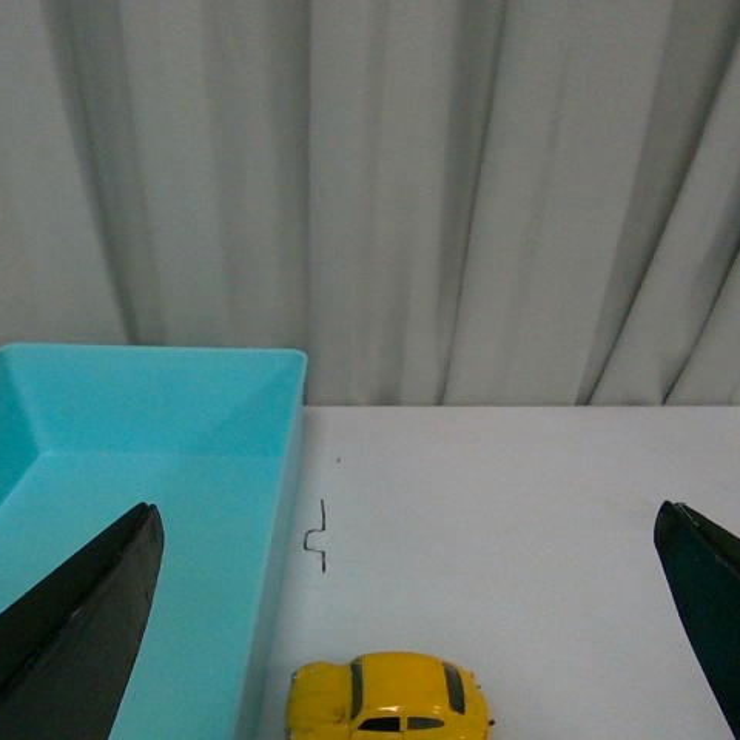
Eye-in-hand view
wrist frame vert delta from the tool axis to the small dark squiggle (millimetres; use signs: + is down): +252
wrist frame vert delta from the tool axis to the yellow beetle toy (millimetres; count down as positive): +214
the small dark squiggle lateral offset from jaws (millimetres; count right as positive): -26
